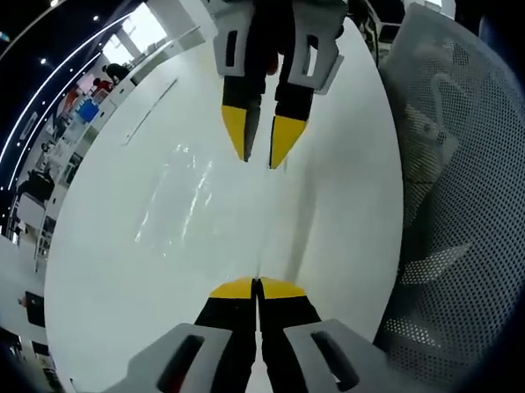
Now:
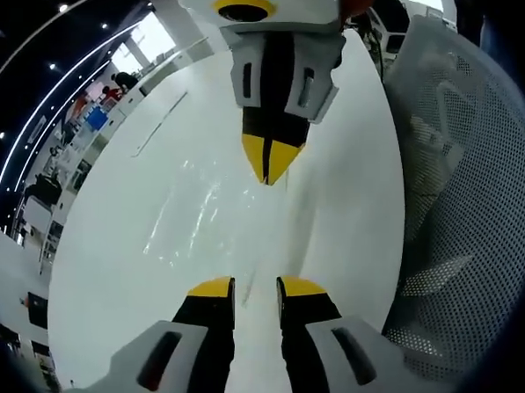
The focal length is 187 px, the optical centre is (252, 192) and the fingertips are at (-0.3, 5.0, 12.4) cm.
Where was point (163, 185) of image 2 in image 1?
[154, 171]
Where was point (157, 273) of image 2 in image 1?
[151, 266]
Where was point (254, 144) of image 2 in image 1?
[235, 117]
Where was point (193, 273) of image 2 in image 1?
[188, 265]
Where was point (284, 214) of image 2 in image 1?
[283, 200]
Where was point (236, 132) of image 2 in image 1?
[217, 107]
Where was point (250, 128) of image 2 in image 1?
[231, 99]
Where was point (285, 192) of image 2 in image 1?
[283, 177]
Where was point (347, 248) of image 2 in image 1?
[348, 238]
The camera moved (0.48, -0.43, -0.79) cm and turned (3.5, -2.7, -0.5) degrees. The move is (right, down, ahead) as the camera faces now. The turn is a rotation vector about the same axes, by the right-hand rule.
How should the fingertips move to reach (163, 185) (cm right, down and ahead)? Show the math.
Match in image 1: (154, 171)
Lens distortion: too large to triangulate
Depth by eye ≈ 31.6 cm
Right of the camera ≈ -16.5 cm
Down from the camera ≈ -1.3 cm
From the fingertips = (right, down, depth) - fingertips = (-16.5, -1.3, 31.6) - (-0.3, 5.0, 12.4) = (-16.2, -6.3, 19.2) cm
Is that point where the fingertips would close? no
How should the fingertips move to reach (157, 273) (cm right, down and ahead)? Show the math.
Match in image 1: (151, 266)
Lens distortion: too large to triangulate
Depth by eye ≈ 21.9 cm
Right of the camera ≈ -13.3 cm
Down from the camera ≈ 11.4 cm
From the fingertips = (right, down, depth) - fingertips = (-13.3, 11.4, 21.9) - (-0.3, 5.0, 12.4) = (-13.0, 6.4, 9.5) cm
Is that point where the fingertips would close? no
